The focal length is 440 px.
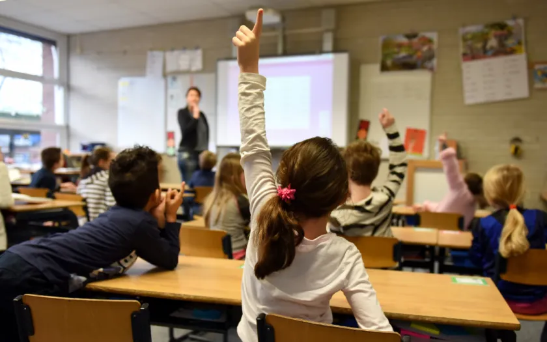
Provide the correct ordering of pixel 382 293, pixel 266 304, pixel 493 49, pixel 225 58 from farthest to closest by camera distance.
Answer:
pixel 225 58
pixel 493 49
pixel 382 293
pixel 266 304

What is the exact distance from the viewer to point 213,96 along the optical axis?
22.5 ft

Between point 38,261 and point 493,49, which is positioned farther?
point 493,49

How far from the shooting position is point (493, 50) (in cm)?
536

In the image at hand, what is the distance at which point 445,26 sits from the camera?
18.3 ft

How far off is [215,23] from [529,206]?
5.05 metres

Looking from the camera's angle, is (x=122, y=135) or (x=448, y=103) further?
(x=122, y=135)

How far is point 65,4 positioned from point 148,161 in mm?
5718

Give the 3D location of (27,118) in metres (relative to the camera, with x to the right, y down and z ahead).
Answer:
(-4.20, -0.89, 7.51)

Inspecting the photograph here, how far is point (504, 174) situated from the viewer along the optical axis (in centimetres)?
225

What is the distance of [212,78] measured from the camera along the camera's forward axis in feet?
22.4

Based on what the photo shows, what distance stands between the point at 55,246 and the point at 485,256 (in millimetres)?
2020

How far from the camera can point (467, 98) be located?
553cm

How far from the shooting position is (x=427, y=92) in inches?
223

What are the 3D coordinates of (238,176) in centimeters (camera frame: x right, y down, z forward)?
(-22, 3, 278)

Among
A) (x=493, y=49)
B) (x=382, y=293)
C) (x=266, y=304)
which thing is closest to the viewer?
(x=266, y=304)

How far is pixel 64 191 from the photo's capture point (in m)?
5.38

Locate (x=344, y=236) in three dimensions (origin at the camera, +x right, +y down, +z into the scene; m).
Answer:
(0.34, 0.31, 2.12)

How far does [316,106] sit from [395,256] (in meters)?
4.22

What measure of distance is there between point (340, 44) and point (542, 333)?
458cm

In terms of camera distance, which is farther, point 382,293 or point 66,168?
point 66,168

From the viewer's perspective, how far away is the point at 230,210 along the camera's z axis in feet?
8.88

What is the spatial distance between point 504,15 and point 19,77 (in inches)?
287
